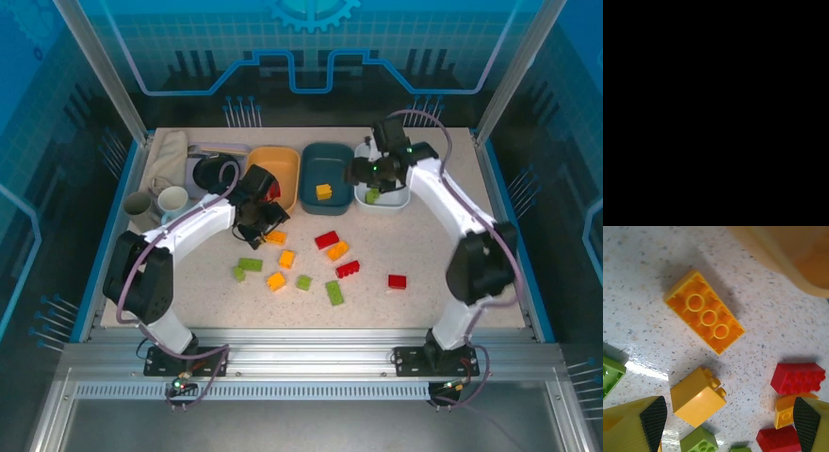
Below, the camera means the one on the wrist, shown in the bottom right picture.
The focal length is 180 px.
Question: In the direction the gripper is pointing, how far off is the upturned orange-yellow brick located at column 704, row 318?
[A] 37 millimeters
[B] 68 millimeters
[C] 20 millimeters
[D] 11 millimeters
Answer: B

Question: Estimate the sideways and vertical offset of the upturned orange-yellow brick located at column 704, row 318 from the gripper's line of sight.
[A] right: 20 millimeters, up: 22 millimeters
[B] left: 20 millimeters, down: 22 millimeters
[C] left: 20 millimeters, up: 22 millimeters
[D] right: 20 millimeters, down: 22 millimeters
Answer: C

